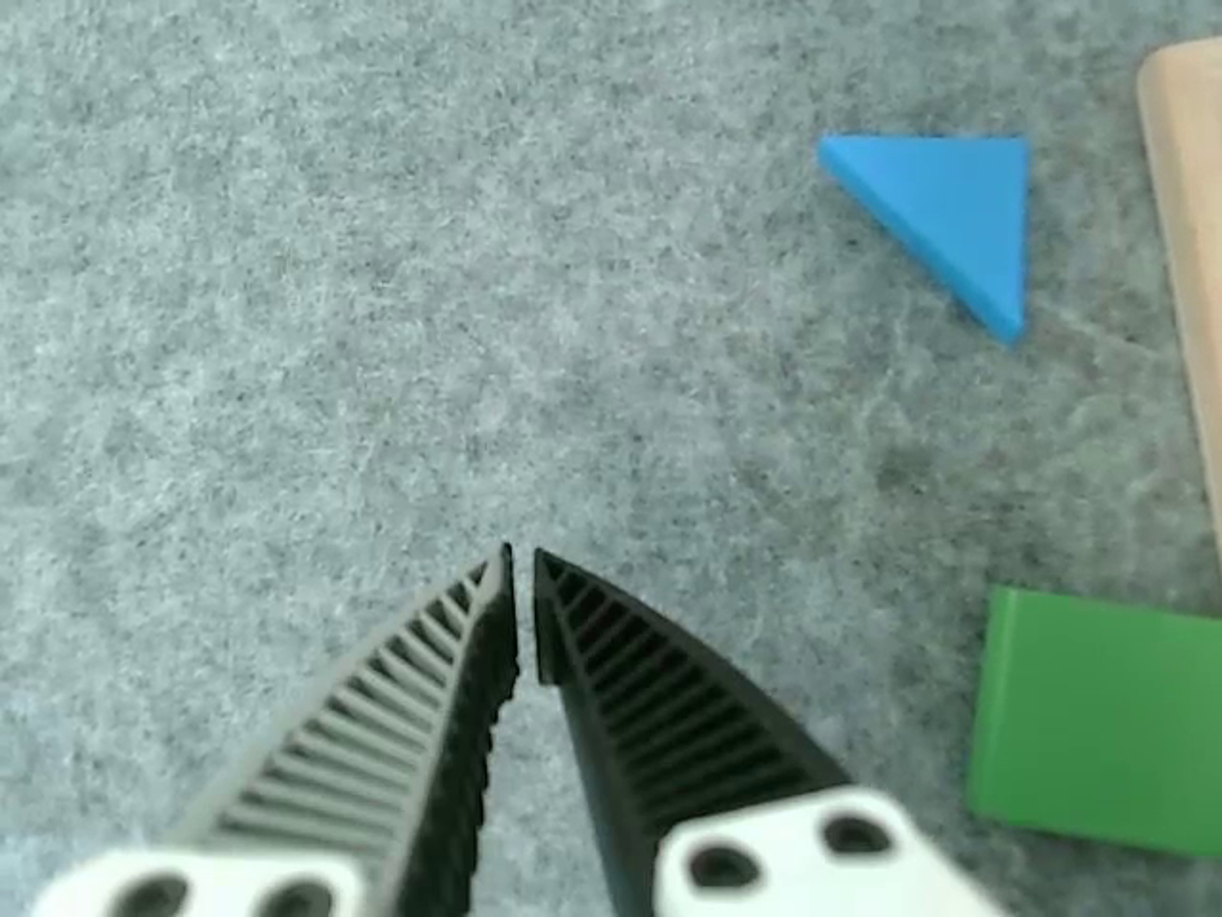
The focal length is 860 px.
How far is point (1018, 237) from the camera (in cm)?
14.3
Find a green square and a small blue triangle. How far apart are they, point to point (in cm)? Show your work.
Green square: pixel (1096, 744), depth ≈ 12.9 cm
Small blue triangle: pixel (948, 195), depth ≈ 14.6 cm
Gap across the image ≈ 8.8 cm
Depth gap = 14.6 - 12.9 = 1.7 cm
Straight-line distance = √(gap across the image² + depth gap²) = √(8.8² + 1.7²) = 9.0 cm
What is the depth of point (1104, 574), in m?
0.14
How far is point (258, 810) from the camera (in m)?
0.08
